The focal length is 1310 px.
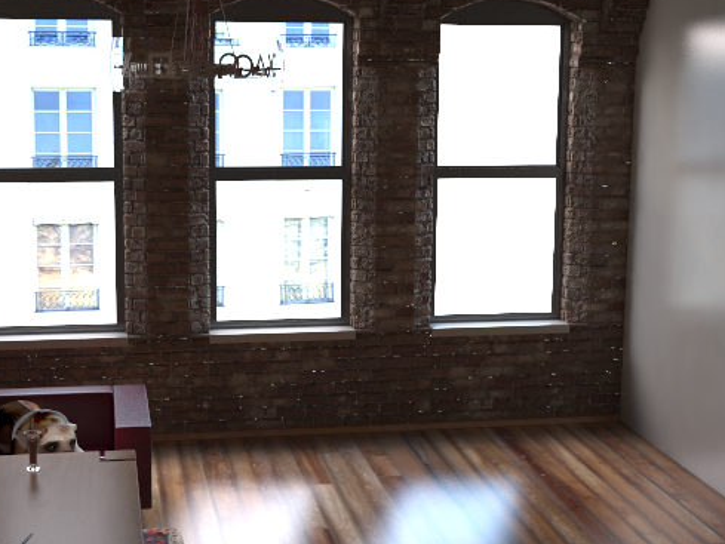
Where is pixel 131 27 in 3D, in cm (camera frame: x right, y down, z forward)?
(-141, -149, 794)

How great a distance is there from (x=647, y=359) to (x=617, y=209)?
1.02 metres

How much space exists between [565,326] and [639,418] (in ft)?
2.53

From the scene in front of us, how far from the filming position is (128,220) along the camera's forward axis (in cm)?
824

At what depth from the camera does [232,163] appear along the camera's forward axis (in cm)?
844

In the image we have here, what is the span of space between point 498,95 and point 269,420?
2.62 m

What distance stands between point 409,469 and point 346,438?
2.39 feet

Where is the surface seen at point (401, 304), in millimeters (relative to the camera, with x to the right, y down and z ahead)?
(252, 213, 8611)

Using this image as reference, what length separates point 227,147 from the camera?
8410 mm

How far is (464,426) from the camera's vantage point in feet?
29.0

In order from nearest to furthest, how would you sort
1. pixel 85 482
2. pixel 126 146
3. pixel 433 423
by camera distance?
pixel 85 482
pixel 126 146
pixel 433 423

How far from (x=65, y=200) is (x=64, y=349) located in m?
0.93

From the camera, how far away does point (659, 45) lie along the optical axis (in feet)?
27.2

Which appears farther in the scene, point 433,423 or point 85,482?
point 433,423

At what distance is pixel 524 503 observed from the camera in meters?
7.40

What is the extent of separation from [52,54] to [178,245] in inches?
55.9

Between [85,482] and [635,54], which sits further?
[635,54]

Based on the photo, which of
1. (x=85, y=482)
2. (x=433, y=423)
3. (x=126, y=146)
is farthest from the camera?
(x=433, y=423)

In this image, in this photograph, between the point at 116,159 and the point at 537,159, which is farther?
the point at 537,159

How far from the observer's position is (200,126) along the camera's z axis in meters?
8.22

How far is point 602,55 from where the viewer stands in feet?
28.2

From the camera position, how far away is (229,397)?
335 inches

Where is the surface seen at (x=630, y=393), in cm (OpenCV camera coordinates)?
(180, 82, 887)
